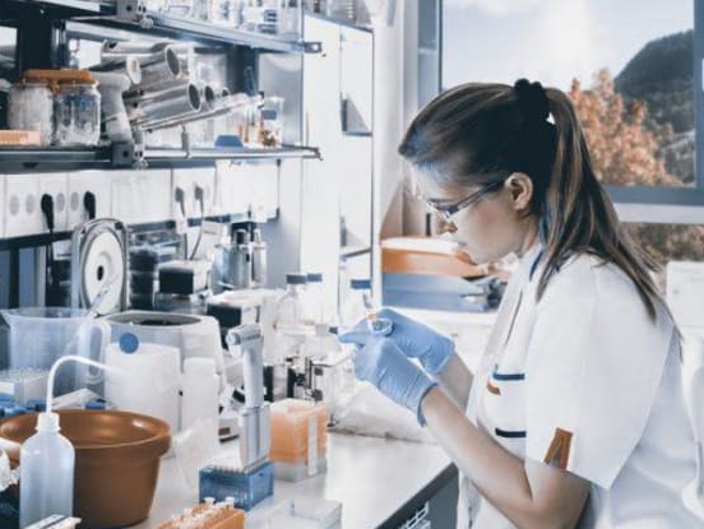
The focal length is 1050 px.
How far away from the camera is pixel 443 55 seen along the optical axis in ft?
14.1

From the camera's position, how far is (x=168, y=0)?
102 inches

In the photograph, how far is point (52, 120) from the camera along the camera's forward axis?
6.85 feet

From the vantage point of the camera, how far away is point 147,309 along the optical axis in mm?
2667

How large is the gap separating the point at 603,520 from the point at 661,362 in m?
0.25

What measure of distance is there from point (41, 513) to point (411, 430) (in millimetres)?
882

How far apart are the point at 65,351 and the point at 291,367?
520 mm

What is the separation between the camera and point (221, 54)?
3.11m

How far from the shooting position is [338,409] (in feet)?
7.64

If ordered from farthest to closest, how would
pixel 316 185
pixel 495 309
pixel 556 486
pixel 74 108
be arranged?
pixel 495 309 > pixel 316 185 > pixel 74 108 > pixel 556 486

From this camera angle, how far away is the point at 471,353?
3630mm

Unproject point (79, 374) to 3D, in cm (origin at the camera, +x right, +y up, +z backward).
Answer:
(-54, -22, -207)

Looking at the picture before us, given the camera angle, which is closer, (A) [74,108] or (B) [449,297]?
(A) [74,108]

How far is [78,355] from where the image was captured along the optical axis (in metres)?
2.07

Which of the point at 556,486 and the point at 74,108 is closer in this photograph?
the point at 556,486

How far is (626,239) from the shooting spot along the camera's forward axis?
1586mm

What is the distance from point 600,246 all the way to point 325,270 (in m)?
1.81

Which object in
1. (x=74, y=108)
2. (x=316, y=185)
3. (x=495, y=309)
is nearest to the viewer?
(x=74, y=108)

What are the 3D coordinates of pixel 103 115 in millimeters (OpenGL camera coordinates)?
(-532, 320, -2227)

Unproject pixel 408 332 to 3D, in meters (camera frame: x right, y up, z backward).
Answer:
(0.11, -0.13, -2.00)

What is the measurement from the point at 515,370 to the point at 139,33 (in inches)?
61.6

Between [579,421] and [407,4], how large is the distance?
123 inches

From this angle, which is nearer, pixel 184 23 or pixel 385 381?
pixel 385 381
